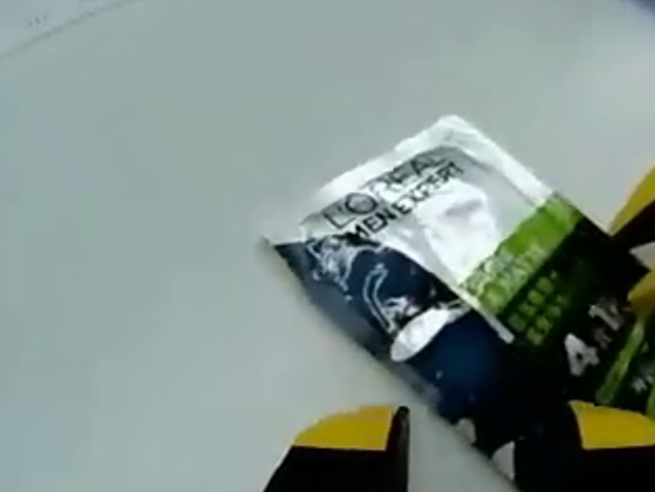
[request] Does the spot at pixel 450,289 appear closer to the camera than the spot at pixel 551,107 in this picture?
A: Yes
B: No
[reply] A
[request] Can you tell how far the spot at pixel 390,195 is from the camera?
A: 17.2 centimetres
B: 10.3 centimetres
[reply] A
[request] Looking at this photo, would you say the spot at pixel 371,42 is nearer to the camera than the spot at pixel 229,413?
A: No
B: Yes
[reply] A
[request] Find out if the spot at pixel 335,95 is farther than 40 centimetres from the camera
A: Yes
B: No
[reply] B
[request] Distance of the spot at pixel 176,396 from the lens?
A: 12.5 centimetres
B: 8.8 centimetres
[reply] A
